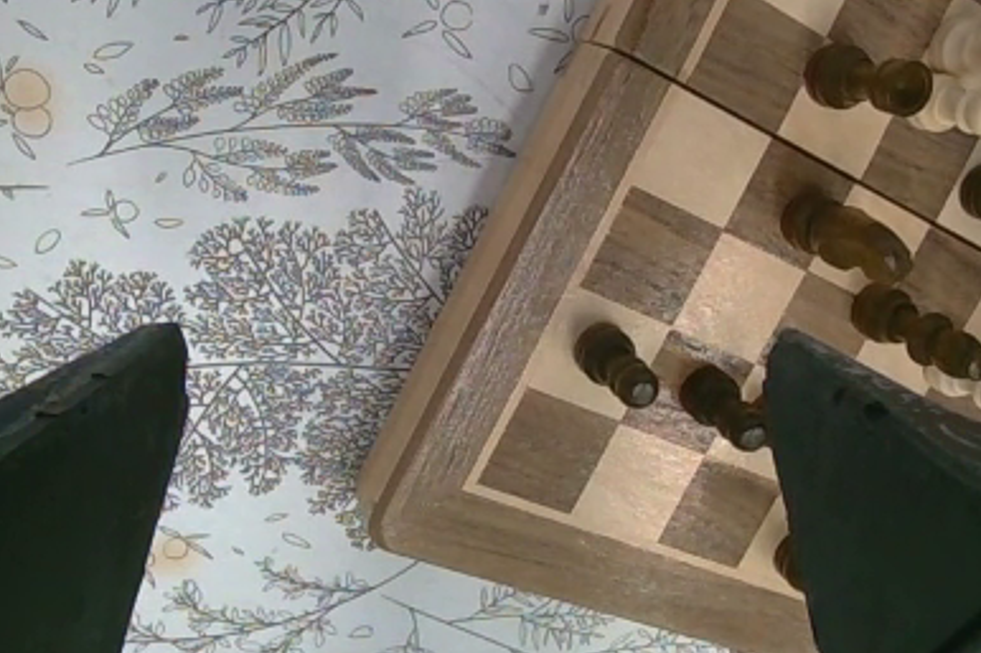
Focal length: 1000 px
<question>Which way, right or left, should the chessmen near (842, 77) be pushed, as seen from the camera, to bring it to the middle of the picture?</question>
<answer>left</answer>
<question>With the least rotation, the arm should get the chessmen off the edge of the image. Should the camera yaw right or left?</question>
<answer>left</answer>
